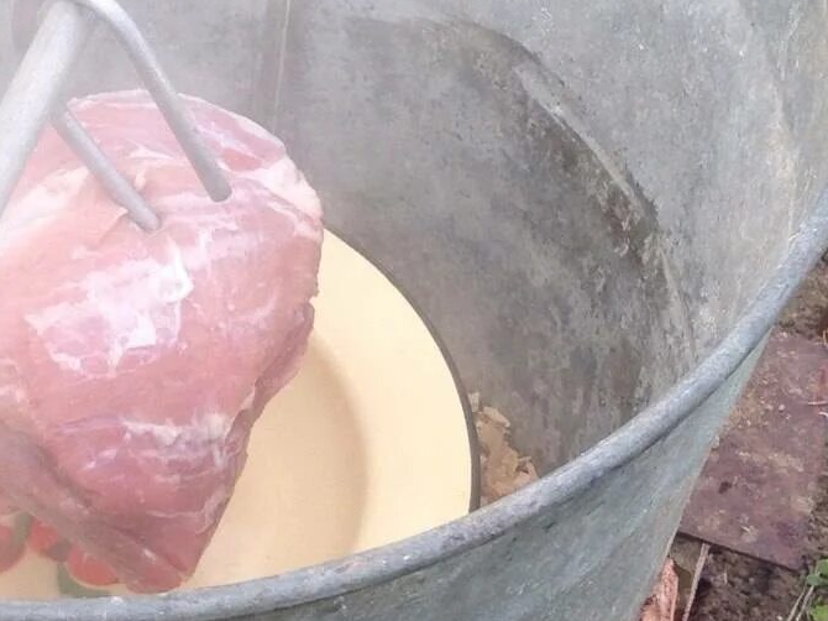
dist the raw pork meat at pixel (119, 334) to the surface at (215, 401) in inches? Number only.
1.4

Tell me the distance from the viewpoint to the raw pork meat at pixel (119, 334). In inches, please. Number only.
31.4

Between the surface at (363, 42) and the surface at (179, 466), which is nearer the lens?
surface at (179, 466)

Would you say the surface at (215, 401) lies more than 80 inches from where the camera is?
no

Kindly provide the distance between the surface at (179, 466) and the surface at (363, 42). In inches, please. Number only.
8.9

